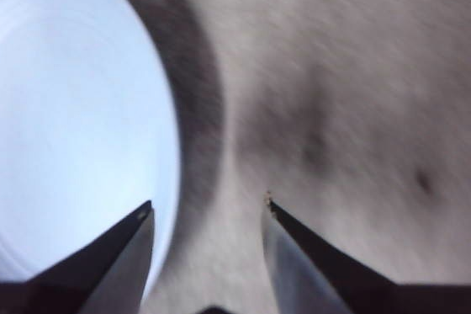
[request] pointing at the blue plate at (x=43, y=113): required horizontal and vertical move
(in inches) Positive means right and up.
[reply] [-3.7, 0.3]
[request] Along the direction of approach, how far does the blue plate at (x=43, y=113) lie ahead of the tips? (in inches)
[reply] 4.0
